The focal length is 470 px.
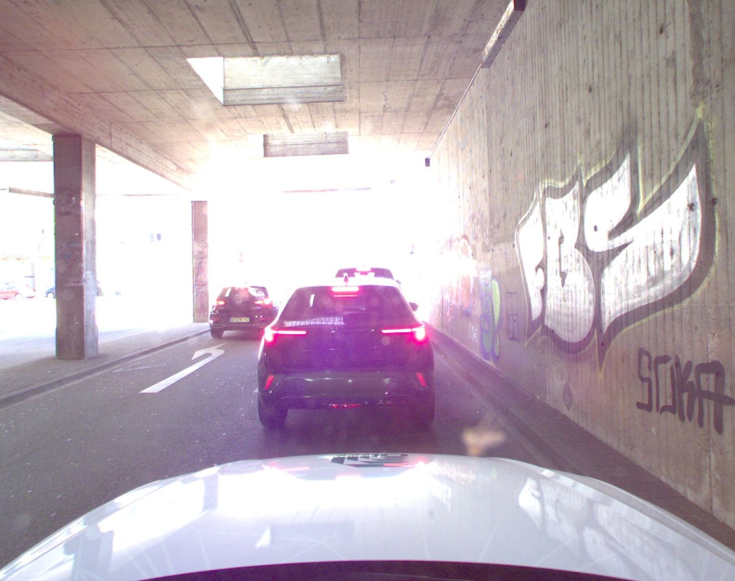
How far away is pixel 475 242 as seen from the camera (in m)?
8.39

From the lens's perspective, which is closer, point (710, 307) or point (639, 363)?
point (710, 307)

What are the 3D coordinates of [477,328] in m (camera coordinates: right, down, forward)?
(1.96, 0.65, 8.46)

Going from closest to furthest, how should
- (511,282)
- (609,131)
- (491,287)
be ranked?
(609,131), (511,282), (491,287)

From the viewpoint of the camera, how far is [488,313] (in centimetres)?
761

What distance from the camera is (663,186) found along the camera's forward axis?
10.4 ft

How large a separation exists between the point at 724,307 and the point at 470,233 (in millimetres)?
6220

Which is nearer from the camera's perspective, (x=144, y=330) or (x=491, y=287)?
(x=491, y=287)

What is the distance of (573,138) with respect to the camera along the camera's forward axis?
14.7 feet

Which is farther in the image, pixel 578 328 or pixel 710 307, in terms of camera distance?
pixel 578 328

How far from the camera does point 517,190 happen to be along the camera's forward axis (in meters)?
6.12

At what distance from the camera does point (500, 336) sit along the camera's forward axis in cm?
698

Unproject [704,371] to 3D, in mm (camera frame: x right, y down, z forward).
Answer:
(2027, 476, 2867)

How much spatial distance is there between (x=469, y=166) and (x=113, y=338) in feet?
33.0

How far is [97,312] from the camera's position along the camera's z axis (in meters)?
8.93

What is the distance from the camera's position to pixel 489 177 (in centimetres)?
727

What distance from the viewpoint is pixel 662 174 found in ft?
10.4

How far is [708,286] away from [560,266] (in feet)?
6.73

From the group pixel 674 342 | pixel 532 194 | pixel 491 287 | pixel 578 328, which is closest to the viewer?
pixel 674 342

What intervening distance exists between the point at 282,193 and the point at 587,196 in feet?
48.2

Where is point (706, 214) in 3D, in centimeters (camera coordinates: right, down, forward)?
(201, -45, 279)

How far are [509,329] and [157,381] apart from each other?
5.22 m

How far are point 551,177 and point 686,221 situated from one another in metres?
2.17
